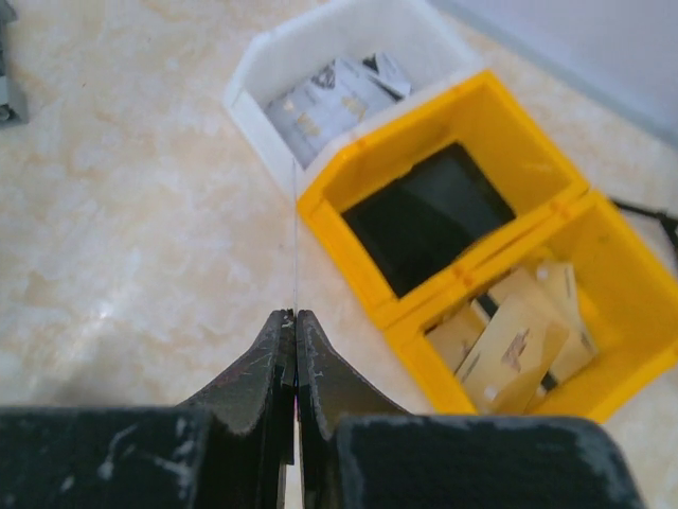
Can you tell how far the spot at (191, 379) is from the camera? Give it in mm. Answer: 348mm from the camera.
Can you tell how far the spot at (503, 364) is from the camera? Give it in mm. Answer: 354mm from the camera.
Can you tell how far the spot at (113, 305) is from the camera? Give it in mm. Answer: 360mm from the camera.
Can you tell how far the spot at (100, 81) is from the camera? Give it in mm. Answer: 423mm from the camera.
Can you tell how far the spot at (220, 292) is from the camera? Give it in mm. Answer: 371mm from the camera.
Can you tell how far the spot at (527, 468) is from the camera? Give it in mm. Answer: 32mm from the camera.
